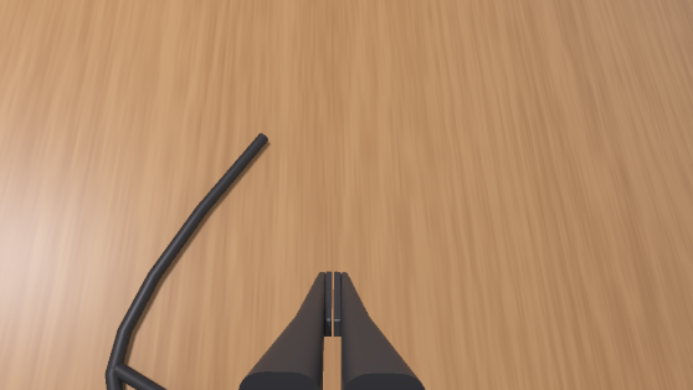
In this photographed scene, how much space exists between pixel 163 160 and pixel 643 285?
0.325 meters

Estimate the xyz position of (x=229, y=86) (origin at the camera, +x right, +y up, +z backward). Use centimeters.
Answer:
(-7.2, 6.6, -27.4)

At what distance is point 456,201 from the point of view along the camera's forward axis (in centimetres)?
29.7

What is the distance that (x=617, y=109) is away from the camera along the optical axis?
0.378 metres

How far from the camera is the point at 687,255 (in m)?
0.344

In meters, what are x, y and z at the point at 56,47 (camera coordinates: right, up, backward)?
(-0.163, 0.083, -0.249)

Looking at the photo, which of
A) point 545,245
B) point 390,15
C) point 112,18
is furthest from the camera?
point 390,15

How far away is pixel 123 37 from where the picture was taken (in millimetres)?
263

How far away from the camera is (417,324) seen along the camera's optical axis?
0.851 ft

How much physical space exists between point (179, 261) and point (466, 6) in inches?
11.50

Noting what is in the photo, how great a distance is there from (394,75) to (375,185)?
0.087 metres

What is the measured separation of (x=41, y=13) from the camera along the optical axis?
0.830 ft

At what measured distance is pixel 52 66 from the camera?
244mm

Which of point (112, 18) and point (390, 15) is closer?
point (112, 18)

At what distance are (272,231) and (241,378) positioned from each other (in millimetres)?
76

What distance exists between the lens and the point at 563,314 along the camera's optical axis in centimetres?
29.2

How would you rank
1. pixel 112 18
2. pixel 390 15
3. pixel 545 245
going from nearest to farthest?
1. pixel 112 18
2. pixel 545 245
3. pixel 390 15

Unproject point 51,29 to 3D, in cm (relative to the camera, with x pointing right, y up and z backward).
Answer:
(-16.8, 9.4, -25.1)

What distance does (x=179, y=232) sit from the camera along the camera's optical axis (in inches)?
9.04

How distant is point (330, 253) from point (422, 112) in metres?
0.123

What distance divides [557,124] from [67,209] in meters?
0.331
